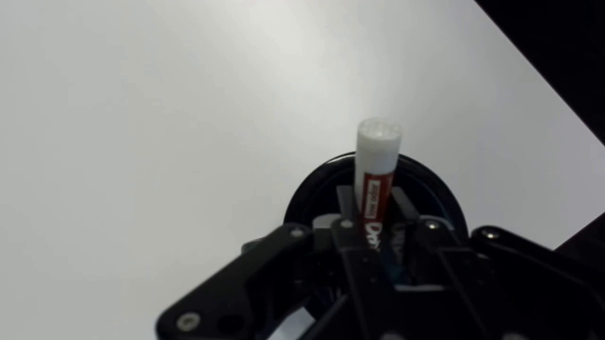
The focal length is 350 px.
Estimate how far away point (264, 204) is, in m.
0.283
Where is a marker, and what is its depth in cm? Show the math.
Location: (379, 131)
Opposite edges: (354, 180), (391, 186)
Span in pixels = sqrt((391 - 354)^2 + (186 - 180)^2) = 37 px
True span ≈ 1.6 cm
Distance from the camera = focal length * true span / span in pixels = 350 * 1.6 / 37 = 15.1 cm
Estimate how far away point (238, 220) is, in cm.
28.2
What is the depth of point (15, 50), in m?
0.310
